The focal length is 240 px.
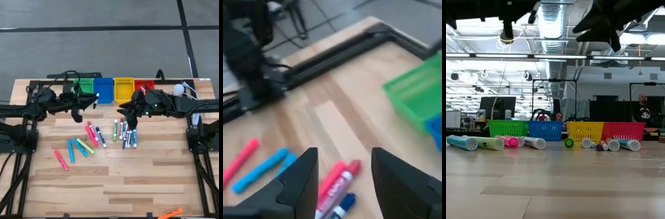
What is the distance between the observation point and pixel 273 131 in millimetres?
515

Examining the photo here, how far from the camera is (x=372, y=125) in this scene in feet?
1.474

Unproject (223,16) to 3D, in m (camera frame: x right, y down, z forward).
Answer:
(-0.224, -0.191, 0.475)

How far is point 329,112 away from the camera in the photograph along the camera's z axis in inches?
20.06

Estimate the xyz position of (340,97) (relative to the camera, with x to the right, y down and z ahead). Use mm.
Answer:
(18, -27, 532)

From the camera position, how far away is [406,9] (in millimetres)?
2585

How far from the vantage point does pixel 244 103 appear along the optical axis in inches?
22.59

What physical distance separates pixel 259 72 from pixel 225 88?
0.217 meters

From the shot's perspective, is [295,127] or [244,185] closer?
[244,185]

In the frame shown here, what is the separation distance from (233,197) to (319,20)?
293.4 cm

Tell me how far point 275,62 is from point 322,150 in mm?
324

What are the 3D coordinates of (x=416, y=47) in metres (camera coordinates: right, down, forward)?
(0.194, -0.144, 0.559)

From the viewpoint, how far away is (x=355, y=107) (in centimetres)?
49.6

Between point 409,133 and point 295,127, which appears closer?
point 409,133

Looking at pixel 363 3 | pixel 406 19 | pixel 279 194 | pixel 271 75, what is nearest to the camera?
pixel 279 194

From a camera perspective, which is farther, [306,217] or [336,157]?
[336,157]

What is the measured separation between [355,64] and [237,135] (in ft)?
1.106

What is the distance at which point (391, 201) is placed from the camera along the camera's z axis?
0.082m

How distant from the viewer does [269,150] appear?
1.565ft

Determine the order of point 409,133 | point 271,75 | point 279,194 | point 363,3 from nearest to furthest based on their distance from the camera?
point 279,194
point 409,133
point 271,75
point 363,3

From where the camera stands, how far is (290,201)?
5.9 centimetres

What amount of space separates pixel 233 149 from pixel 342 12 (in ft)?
9.270

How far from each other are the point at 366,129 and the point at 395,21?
91.21 inches
